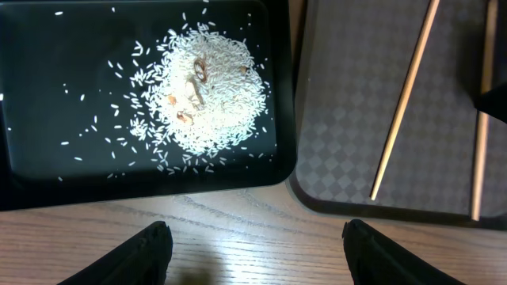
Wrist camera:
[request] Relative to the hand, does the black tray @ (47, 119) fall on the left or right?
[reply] left
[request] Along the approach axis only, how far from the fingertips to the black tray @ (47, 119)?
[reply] 6.0 inches
